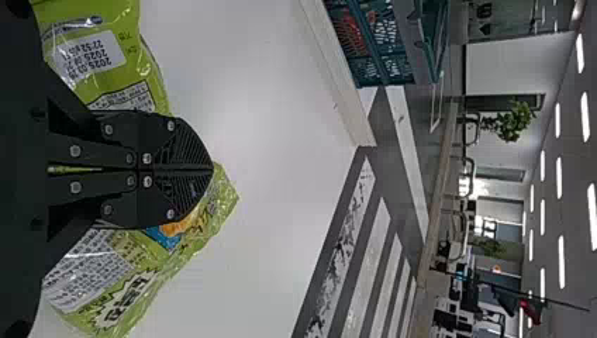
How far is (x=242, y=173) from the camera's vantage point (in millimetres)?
371

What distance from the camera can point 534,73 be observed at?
8.547 meters

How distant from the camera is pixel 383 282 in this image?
3806 mm

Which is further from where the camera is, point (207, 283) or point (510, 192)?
point (510, 192)

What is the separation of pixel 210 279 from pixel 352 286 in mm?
2779

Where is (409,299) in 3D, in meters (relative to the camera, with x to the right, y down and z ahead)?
(1.837, 2.290, 5.290)

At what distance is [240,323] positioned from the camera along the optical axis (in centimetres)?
38.7

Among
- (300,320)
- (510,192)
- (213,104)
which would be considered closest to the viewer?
(213,104)

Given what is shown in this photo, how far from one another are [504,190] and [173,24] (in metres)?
13.003

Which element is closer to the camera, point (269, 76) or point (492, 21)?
point (269, 76)

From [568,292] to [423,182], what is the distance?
4.219 m

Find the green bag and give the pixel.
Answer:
(116, 69)

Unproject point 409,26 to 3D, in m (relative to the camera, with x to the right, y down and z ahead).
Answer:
(0.155, -0.208, 0.446)

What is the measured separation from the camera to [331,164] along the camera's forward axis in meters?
0.572

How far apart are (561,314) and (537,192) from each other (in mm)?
4404

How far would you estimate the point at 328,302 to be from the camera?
2440 millimetres

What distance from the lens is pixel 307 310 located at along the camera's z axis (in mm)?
2152

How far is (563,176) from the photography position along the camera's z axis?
7.465m
